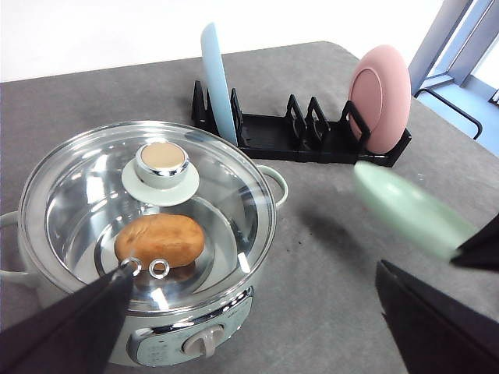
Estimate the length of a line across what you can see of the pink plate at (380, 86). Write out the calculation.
Actual size: about 19.3 cm
Edge pixels: (379, 46), (379, 153)
Apparent size = 153 - 46 = 107 px
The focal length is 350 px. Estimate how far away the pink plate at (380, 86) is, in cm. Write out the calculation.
Distance = focal length * actual size / apparent size = 350 * 19.3 / 107 = 63.1 cm
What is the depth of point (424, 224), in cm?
42.9
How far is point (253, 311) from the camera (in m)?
0.448
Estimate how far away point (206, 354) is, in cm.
31.9
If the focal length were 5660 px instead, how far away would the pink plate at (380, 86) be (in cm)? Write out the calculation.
Distance = focal length * actual size / apparent size = 5660 * 19.3 / 107 = 1020.9 cm
